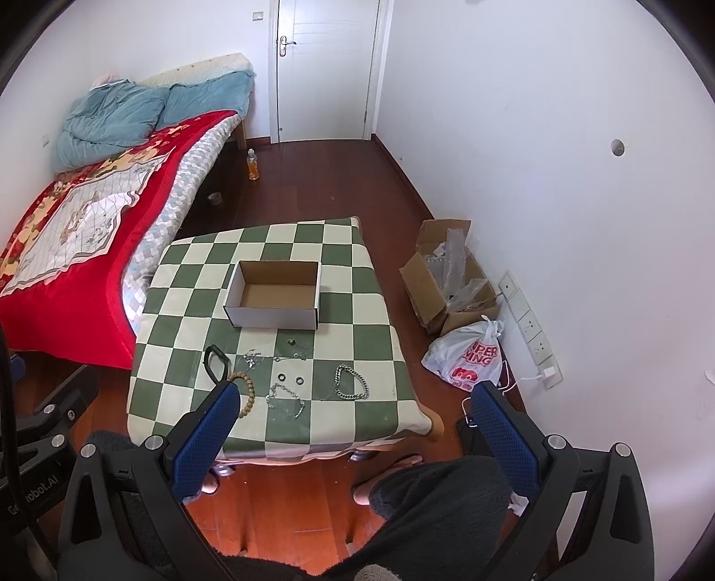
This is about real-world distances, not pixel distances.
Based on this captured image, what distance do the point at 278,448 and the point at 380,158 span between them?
89.21 inches

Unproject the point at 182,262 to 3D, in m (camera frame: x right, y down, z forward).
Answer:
(-0.468, -0.112, 0.632)

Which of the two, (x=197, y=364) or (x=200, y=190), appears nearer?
(x=197, y=364)

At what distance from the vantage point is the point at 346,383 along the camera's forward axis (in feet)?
1.611

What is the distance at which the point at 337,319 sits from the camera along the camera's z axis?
573 mm

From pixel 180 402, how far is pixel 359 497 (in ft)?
1.887

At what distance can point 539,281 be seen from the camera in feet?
2.509

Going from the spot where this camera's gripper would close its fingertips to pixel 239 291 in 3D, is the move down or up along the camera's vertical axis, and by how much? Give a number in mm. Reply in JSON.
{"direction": "up", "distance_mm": 63}

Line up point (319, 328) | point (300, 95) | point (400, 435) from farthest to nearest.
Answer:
1. point (300, 95)
2. point (319, 328)
3. point (400, 435)

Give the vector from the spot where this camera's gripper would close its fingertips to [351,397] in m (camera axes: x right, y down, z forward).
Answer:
(-0.010, 0.130, 0.345)

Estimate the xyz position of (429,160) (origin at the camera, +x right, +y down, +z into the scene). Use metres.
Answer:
(0.424, -0.827, 1.402)

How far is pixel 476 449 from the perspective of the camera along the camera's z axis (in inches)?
31.43

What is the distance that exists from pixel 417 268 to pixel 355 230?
1.379 ft

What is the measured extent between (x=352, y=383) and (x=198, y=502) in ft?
2.425

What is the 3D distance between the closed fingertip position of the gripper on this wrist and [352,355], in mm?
402

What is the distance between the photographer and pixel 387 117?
6.267 ft

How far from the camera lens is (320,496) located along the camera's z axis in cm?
70.6

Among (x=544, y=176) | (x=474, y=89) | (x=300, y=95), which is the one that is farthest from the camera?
(x=300, y=95)

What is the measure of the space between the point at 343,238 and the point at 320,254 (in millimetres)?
88

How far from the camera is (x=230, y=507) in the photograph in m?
0.636

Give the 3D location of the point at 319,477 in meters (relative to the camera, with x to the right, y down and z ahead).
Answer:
(-0.116, 0.553, 0.745)

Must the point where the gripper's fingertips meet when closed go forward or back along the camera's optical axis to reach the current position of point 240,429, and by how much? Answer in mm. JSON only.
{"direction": "forward", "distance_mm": 286}

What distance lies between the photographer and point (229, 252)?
26.14 inches

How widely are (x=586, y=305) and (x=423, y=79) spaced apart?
152.9 cm

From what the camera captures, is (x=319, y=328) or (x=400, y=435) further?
(x=319, y=328)

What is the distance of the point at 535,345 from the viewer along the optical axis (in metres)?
0.798
